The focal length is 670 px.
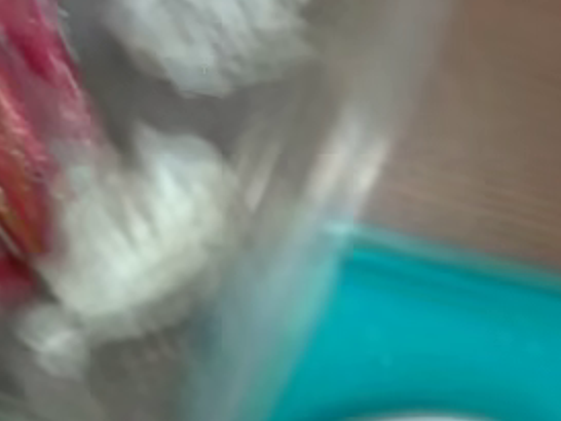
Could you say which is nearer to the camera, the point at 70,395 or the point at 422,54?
the point at 70,395

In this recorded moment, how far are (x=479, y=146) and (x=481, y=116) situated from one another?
0.041 feet

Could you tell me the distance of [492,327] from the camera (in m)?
0.27

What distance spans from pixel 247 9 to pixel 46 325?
0.461 feet

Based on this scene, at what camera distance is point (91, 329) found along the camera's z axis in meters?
0.24

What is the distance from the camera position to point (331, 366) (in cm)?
25.7

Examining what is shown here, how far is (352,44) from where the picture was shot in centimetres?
27.1

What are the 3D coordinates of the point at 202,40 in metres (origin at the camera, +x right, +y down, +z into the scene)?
(-0.030, -0.064, 0.256)

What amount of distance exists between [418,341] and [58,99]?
0.16 meters

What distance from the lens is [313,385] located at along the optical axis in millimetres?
255

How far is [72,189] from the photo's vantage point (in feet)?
0.75

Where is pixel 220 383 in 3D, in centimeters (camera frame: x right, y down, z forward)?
(-2.3, 6.5, 24.7)

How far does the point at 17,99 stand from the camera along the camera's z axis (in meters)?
0.23

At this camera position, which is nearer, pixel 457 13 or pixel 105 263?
pixel 105 263

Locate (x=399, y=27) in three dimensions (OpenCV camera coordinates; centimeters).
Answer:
(4.6, -7.2, 27.5)

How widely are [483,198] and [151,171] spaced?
0.13m

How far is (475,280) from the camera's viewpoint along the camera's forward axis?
10.66 inches

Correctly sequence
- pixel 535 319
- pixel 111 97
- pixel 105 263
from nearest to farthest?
pixel 105 263, pixel 111 97, pixel 535 319

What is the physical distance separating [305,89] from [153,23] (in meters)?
0.06

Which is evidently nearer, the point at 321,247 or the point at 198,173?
the point at 198,173

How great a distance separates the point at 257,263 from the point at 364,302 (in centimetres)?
4.5

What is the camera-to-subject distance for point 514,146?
280mm

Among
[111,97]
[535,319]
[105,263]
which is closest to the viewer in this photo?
[105,263]
